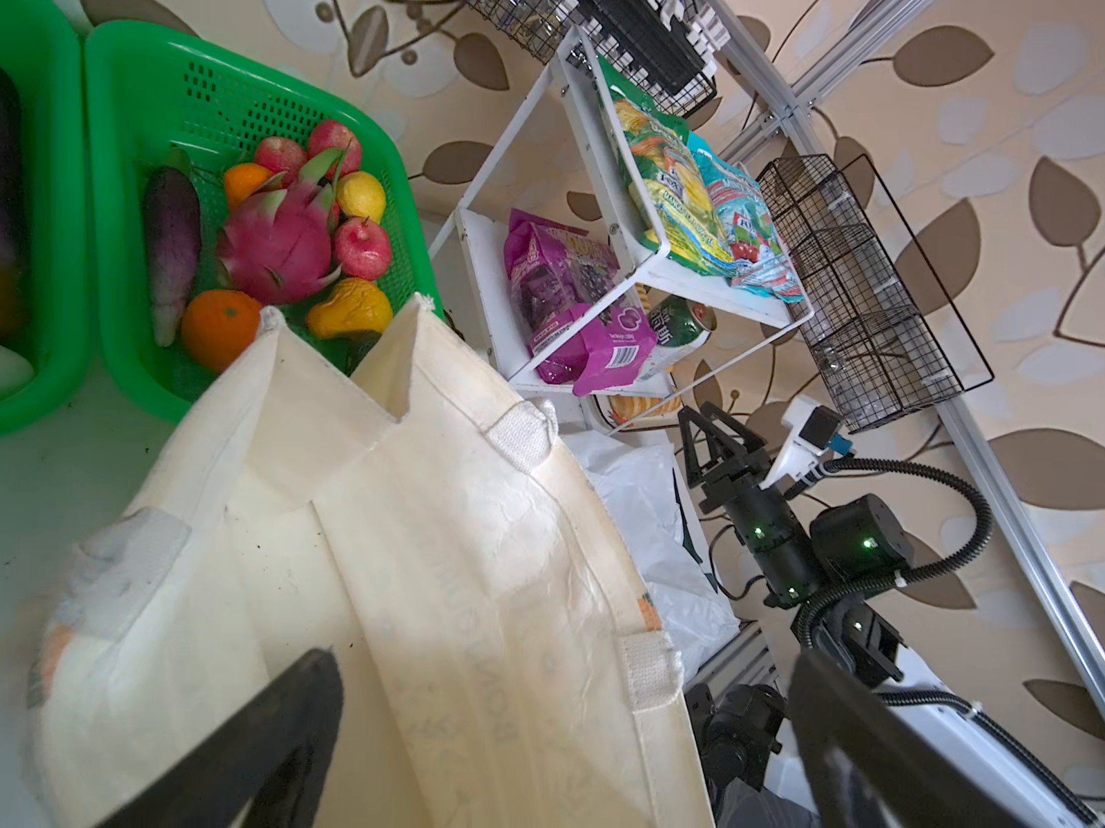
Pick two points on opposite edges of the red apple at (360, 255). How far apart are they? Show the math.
Actual span ≈ 6.1 cm
Endpoints: (355, 276), (370, 220)
Span in pixels = sqrt((370 - 355)^2 + (276 - 220)^2) = 58 px
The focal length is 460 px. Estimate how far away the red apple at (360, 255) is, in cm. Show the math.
Distance = focal length * actual span / span in pixels = 460 * 6.1 / 58 = 48.4 cm
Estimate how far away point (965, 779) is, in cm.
6.2
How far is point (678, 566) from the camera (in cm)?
72.6
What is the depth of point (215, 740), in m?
0.07
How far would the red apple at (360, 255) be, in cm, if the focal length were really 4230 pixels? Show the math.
Distance = focal length * actual span / span in pixels = 4230 * 6.1 / 58 = 444.9 cm
